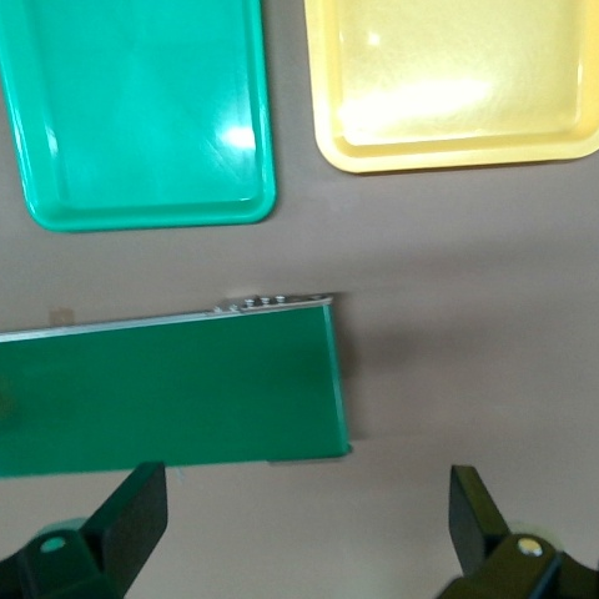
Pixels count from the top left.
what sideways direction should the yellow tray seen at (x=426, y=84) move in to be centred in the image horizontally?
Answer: left
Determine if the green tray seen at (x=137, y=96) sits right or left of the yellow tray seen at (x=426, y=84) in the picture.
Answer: left
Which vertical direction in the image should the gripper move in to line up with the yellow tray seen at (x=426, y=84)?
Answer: up
